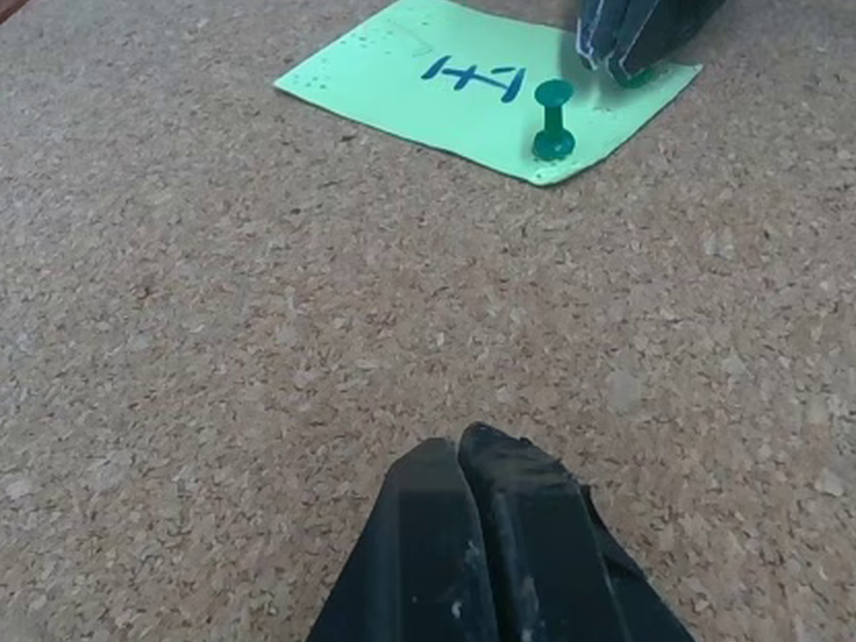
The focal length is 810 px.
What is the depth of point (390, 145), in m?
0.161
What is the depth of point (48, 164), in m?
0.171
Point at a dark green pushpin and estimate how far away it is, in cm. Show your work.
Position in the image: (553, 141)
Endpoints: (553, 79), (553, 159)
Apparent span = 159 − 79 = 80 px
True span ≈ 1.4 cm
Depth = focal length × true span ÷ apparent span = 810 × 1.4 ÷ 80 = 14.2 cm
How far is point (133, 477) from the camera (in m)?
0.114
